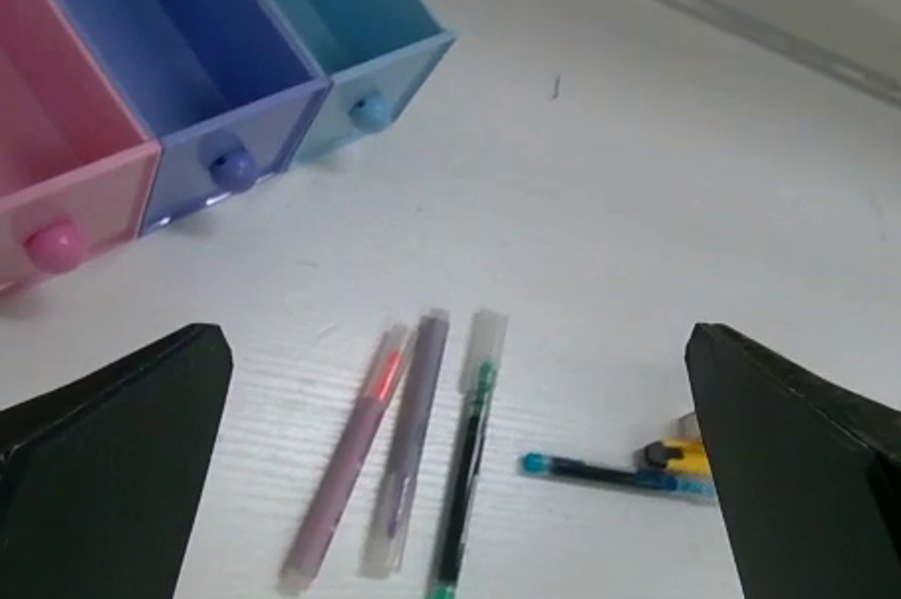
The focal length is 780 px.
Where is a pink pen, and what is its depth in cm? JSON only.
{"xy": [346, 459], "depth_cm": 32.4}
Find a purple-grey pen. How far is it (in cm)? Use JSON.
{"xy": [405, 443], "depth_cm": 33.9}
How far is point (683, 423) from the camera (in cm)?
42.1
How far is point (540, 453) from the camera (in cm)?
37.4
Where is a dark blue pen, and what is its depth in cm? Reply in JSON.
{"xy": [610, 473], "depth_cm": 37.7}
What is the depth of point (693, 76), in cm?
56.4
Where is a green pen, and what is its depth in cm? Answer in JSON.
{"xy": [465, 463], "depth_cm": 34.8}
